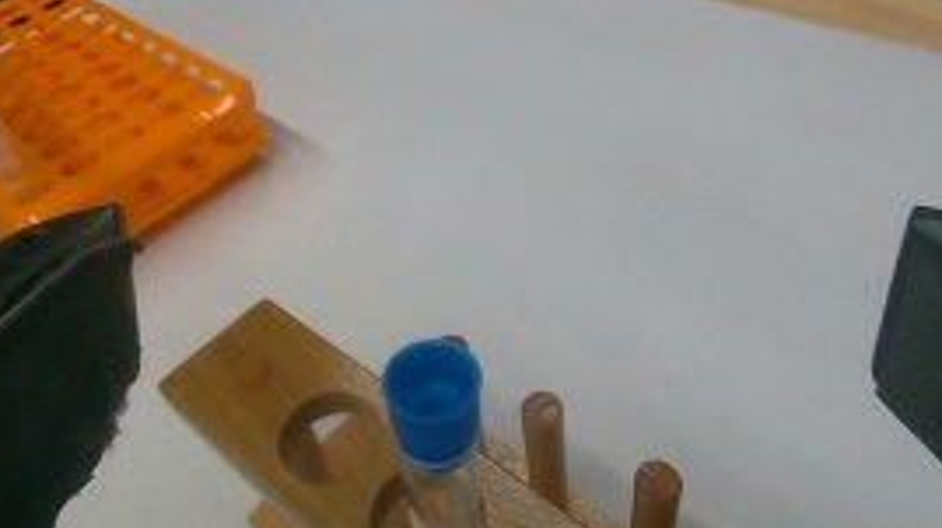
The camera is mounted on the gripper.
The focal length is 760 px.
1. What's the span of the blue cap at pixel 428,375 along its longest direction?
From one end to the other, the blue cap at pixel 428,375 is roughly 0.8 inches.
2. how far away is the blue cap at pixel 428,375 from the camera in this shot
From where the picture was taken, the blue cap at pixel 428,375 is about 5.0 inches away.
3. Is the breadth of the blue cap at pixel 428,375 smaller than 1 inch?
yes
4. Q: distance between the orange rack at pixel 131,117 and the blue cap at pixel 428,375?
As the crow flies, the orange rack at pixel 131,117 to the blue cap at pixel 428,375 is 10.7 inches.
